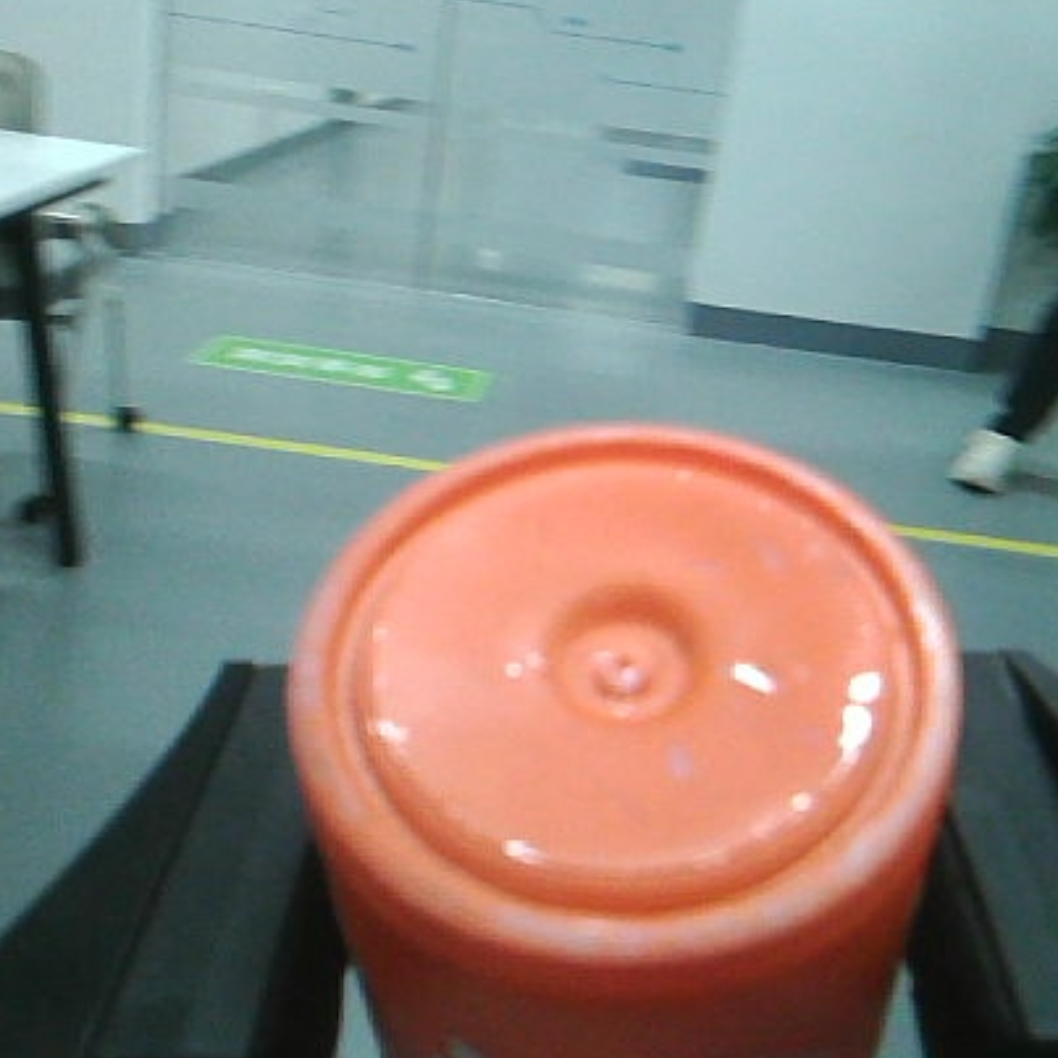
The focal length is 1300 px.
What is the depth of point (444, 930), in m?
0.076
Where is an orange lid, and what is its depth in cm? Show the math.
Location: (613, 668)
Opposite edges: (325, 581), (917, 756)
Apparent size = √((917 - 325)² + (756 - 581)²) = 617 px
Real size ≈ 4.2 cm
Distance = focal length · real size / apparent size = 1300 · 4.2 / 617 = 8.8 cm
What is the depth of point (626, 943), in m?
0.074
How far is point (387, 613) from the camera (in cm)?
9.0
